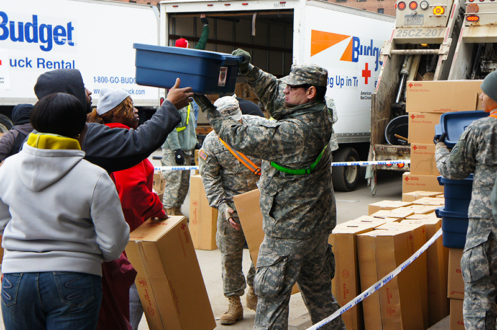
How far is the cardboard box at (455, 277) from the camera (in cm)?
331.8
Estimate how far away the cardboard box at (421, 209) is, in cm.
430.1
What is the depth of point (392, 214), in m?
4.098
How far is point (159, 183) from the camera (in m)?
6.566
